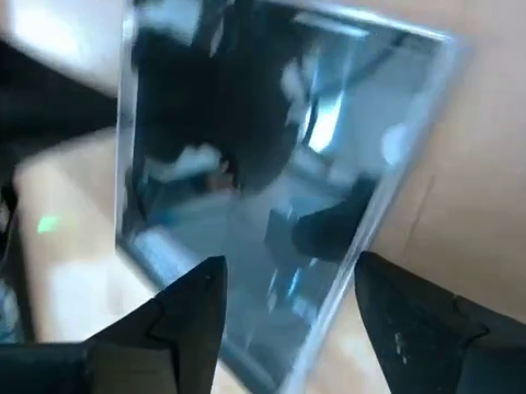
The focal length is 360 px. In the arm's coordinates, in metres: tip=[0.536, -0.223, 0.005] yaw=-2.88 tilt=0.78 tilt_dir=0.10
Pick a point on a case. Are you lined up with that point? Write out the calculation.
Case: at (310, 349)
Spot straight below the gripper: (288, 262)
Gap right in the picture: about 0.009 m
Gap up in the picture: about -0.027 m
Picture right, in the arm's axes = (cos(yaw), sin(yaw)) = (cos(-2.88), sin(-2.88)) = (-0.966, -0.259)
Picture up, in the arm's axes = (-sin(yaw), cos(yaw)) = (0.259, -0.966)
Move = gap right * picture right + gap up * picture up = 0.009 * (-0.966, -0.259) + (-0.027) * (0.259, -0.966) = (-0.016, 0.024) m
New position = tip + move = (0.536, -0.223) + (-0.016, 0.024) = (0.520, -0.199) m
Length of the move = sqrt((-0.016)^2 + 0.024^2) = 0.029 m
Lined up (within 0.02 m)? 0.029 >= 0.02, so no
